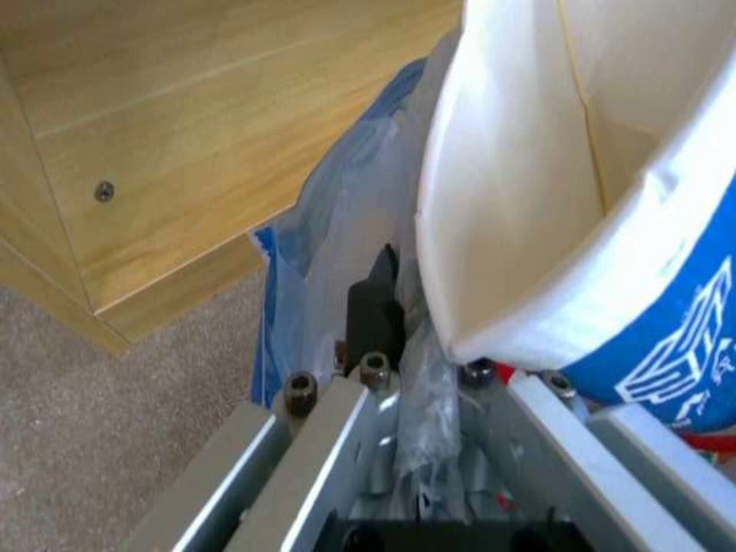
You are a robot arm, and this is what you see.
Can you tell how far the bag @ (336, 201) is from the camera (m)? 0.158m
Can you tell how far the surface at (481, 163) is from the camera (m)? 0.118m
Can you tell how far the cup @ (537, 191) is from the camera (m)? 0.122m
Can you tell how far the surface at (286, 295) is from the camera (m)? 0.165m
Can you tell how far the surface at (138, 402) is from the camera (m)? 0.346m
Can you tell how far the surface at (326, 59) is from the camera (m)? 0.414m
